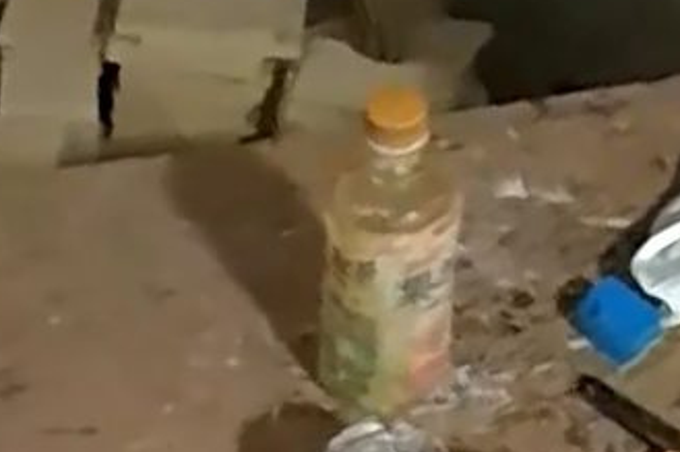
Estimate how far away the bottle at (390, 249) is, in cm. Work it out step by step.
Edges: (401, 85), (376, 414)
True size ≈ 16.7 cm
Size in the image = √((401 - 376)² + (414 - 85)²) = 330 px
Focal length ≈ 1380 px
Depth = focal length × true size / size in the image = 1380 × 16.7 / 330 = 69.8 cm
